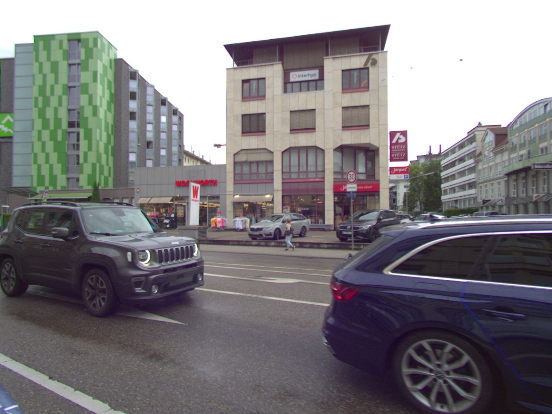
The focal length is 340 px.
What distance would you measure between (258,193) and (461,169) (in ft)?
188

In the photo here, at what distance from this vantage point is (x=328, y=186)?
1115 inches

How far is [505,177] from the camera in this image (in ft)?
175

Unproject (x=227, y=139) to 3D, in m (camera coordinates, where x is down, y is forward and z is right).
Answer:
(-5.80, 30.05, -4.26)

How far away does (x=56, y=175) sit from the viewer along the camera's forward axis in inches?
1526

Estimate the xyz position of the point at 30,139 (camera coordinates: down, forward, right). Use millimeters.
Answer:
(-7868, 39417, -29330)

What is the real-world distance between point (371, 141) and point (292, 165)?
21.6 ft

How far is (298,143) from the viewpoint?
29.0m

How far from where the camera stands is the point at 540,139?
44593 mm

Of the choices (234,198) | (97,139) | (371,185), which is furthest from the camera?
(97,139)

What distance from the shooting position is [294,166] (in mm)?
29408

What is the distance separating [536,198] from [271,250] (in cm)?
4052

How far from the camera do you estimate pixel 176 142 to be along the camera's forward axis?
198ft

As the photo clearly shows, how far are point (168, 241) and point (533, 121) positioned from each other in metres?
54.4

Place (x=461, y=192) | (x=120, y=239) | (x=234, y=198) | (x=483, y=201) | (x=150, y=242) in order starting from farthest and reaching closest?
(x=461, y=192), (x=483, y=201), (x=234, y=198), (x=120, y=239), (x=150, y=242)

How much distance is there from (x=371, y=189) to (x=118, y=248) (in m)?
24.9

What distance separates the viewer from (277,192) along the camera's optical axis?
29075 millimetres

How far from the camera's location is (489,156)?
2347 inches

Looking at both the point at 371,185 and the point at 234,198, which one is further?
the point at 234,198

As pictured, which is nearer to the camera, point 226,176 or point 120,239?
point 120,239

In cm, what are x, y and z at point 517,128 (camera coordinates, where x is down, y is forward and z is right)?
(-1063, 4989, 3349)

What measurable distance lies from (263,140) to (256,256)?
16.2m

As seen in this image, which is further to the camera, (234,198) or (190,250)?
(234,198)
